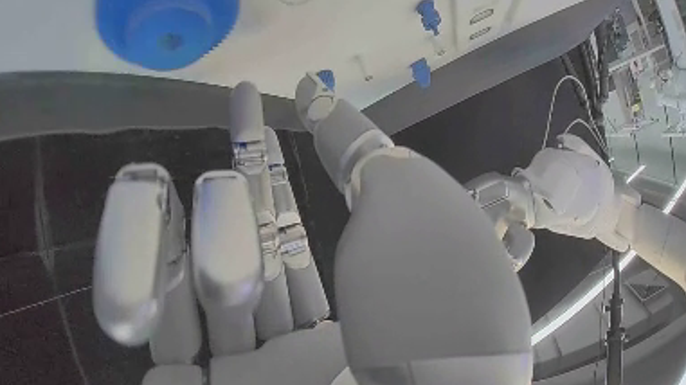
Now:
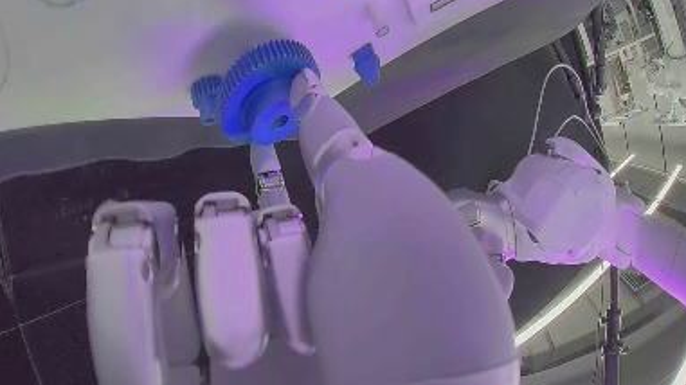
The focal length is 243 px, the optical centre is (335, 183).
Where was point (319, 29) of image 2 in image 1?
[400, 48]
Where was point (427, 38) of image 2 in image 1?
[461, 55]
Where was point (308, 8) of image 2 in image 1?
[401, 35]
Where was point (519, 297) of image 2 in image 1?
[529, 296]
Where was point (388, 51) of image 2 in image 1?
[436, 63]
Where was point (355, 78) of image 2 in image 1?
[410, 80]
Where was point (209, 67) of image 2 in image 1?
[331, 64]
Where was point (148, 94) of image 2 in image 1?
[284, 76]
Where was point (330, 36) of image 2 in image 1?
[404, 52]
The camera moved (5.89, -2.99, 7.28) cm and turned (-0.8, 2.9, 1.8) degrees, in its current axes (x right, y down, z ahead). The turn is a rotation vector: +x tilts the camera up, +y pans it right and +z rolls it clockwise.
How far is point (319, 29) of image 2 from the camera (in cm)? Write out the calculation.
In image 1: (400, 48)
Lens distortion: too large to triangulate
Estimated depth ≈ 14.5 cm
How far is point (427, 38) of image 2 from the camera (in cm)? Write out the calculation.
In image 1: (461, 55)
Lens distortion: too large to triangulate
Estimated depth ≈ 21.8 cm
